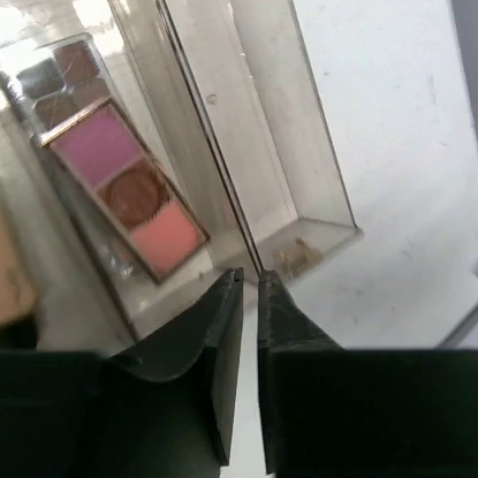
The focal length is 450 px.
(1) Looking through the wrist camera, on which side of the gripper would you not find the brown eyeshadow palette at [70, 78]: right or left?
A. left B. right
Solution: B.
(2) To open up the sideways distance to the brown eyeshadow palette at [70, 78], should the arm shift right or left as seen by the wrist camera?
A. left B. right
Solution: B.
